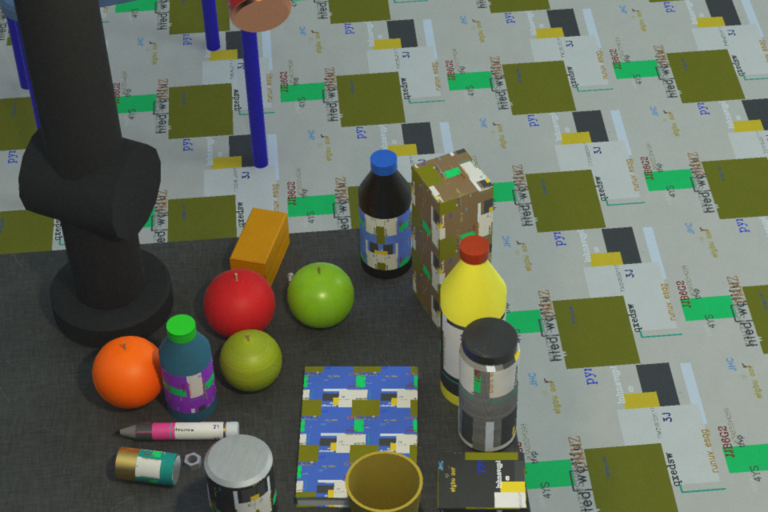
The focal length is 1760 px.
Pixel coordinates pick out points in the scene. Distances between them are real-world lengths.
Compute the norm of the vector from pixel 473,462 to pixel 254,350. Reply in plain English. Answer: Pixel 473,462 and pixel 254,350 are 0.27 meters apart.
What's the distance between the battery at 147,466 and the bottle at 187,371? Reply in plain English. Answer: Between the battery at 147,466 and the bottle at 187,371, the distance is 0.11 meters.
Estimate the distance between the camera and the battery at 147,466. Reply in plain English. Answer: The battery at 147,466 lies at roughly 1.80 meters from the camera.
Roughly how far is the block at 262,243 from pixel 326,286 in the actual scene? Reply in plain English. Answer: The straight-line distance between the block at 262,243 and pixel 326,286 is 0.12 meters.
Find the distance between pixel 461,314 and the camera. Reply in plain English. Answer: Pixel 461,314 is at a depth of 1.79 meters.
